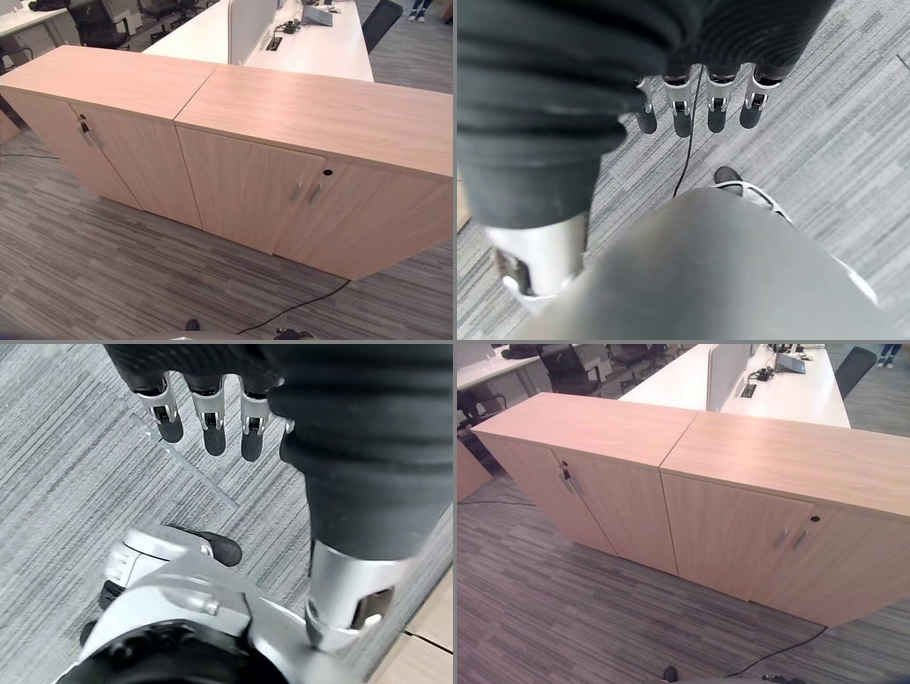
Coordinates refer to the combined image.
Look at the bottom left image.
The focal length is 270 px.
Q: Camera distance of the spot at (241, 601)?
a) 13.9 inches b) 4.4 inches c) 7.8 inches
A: b
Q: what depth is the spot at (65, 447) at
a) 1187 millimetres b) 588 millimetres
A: b
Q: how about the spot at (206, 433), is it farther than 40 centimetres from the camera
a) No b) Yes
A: a
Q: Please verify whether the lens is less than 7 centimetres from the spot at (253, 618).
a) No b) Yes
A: a
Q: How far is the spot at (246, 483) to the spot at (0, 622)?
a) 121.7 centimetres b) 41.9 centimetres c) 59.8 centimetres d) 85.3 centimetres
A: c
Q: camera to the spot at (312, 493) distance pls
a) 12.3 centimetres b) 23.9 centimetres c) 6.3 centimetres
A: c
